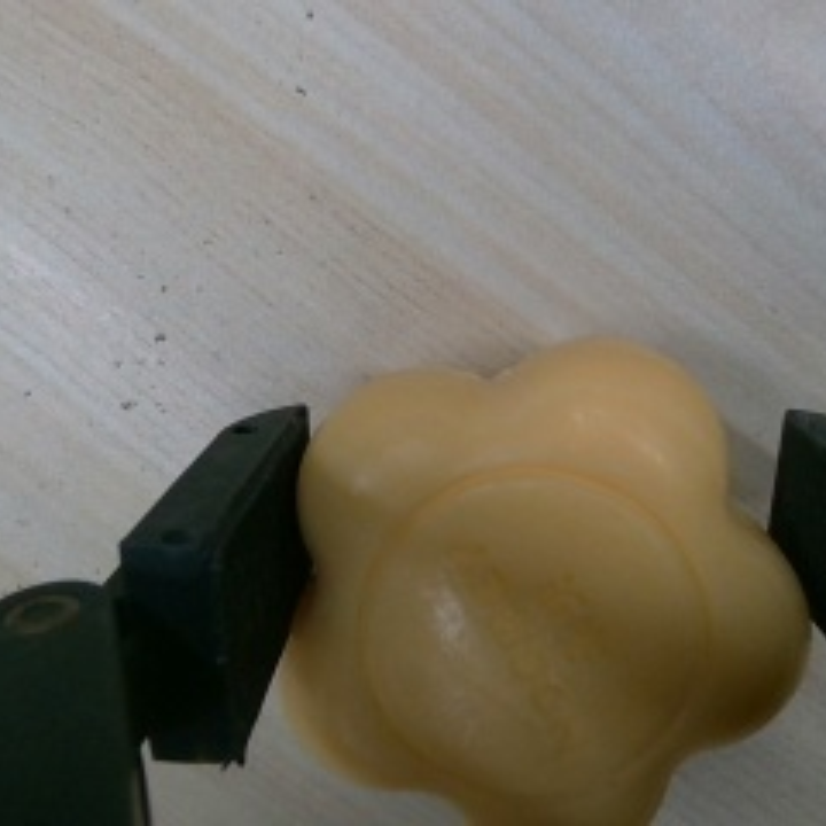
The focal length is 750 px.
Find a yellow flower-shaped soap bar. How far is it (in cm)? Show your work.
Location: (552, 631)
Opposite edges: (314, 583), (793, 583)
Size in the image = 793 - 314 = 479 px
Real size ~ 5.1 cm
Depth = focal length * real size / size in the image = 750 * 5.1 / 479 = 8.0 cm
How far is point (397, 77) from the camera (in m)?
0.108
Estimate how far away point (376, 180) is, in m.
0.110
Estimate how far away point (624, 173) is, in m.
0.108
